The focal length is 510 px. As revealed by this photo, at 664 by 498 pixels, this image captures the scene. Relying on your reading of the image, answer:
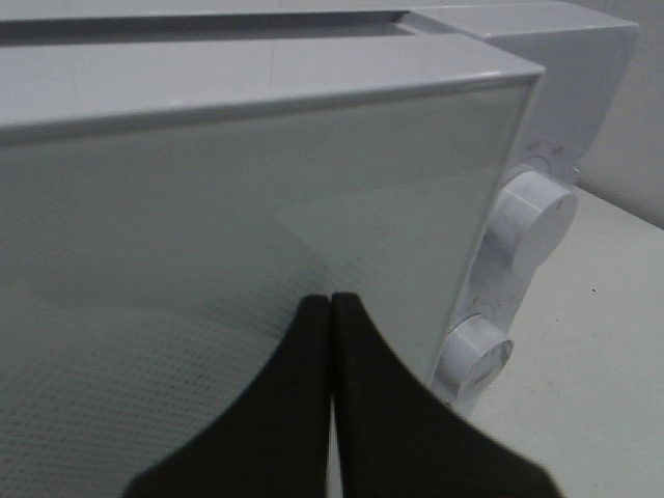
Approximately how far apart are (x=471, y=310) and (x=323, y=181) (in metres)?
0.159

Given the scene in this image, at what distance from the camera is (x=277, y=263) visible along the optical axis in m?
0.114

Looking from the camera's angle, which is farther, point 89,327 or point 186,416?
point 186,416

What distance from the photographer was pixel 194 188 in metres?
0.092

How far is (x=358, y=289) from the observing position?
0.138 meters

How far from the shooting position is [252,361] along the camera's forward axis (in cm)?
12.7

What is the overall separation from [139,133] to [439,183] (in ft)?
0.254

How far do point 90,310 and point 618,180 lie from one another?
2.148 ft

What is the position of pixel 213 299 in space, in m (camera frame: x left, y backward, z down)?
(0.025, -0.109, 0.015)

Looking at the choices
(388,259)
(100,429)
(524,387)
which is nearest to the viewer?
(100,429)

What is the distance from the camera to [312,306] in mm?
110

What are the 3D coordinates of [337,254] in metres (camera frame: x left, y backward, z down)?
(-0.002, -0.125, 0.007)

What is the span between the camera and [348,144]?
107 millimetres

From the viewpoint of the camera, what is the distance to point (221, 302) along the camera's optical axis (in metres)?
0.111

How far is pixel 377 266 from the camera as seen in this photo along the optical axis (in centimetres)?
13.7

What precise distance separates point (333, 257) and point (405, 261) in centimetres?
2.8

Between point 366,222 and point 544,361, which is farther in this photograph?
point 544,361
